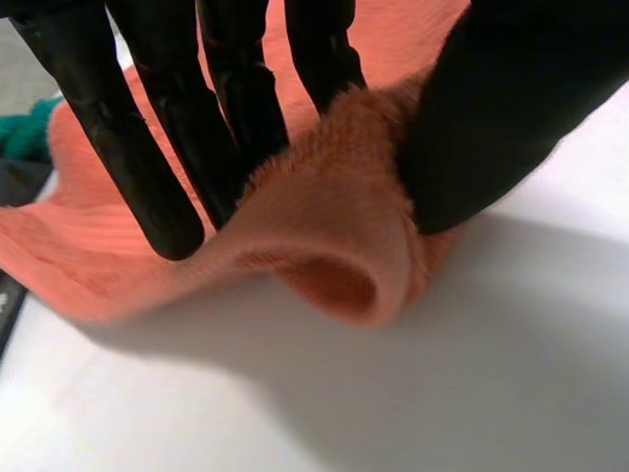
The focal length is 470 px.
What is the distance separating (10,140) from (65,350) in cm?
21.5

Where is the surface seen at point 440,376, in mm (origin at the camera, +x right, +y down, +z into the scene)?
(37, 42, 139)

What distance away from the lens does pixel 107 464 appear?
0.15 m

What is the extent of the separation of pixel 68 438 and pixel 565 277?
0.18 metres

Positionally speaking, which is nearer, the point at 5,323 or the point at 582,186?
the point at 582,186

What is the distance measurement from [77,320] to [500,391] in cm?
17.4

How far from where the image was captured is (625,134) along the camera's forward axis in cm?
18.1

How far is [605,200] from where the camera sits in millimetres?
164

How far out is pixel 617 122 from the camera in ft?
0.61

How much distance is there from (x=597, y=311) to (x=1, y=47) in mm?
689

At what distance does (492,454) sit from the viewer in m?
0.12

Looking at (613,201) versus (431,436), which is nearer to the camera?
(431,436)

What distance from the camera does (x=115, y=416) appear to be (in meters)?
0.16

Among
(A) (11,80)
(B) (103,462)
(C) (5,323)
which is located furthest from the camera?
(A) (11,80)

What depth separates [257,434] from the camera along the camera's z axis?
14.3cm

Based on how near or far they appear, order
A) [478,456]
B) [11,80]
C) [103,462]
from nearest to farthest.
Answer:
[478,456]
[103,462]
[11,80]

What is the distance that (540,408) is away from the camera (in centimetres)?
12.6

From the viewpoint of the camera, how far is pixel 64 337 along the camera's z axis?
202mm

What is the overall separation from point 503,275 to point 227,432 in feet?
0.34

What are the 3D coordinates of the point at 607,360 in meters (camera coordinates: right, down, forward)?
(0.081, 0.034, 0.130)

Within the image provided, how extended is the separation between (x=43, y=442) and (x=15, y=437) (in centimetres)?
1.9

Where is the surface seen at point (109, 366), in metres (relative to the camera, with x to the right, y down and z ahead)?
(-0.079, 0.051, 0.179)
